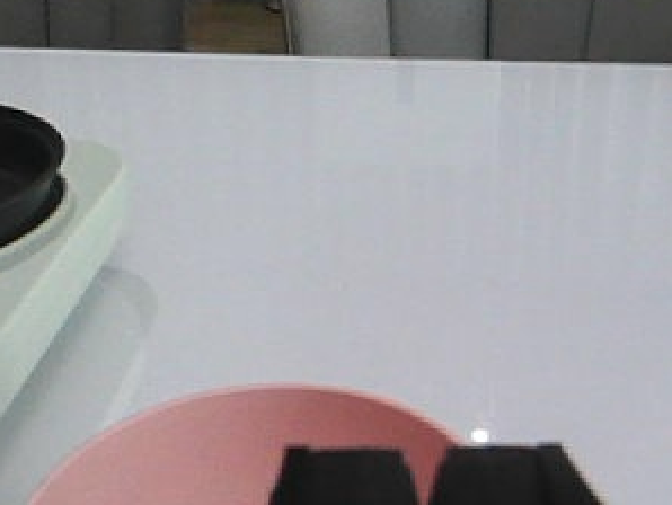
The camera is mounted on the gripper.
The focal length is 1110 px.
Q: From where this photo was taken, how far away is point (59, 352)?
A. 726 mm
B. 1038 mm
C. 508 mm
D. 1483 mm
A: C.
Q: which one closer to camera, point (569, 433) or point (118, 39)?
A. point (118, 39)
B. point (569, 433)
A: B.
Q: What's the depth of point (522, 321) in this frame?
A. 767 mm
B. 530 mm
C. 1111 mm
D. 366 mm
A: B.
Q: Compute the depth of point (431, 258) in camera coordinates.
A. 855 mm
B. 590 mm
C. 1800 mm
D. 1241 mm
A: B.
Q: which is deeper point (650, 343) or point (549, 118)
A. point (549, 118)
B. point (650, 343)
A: A.
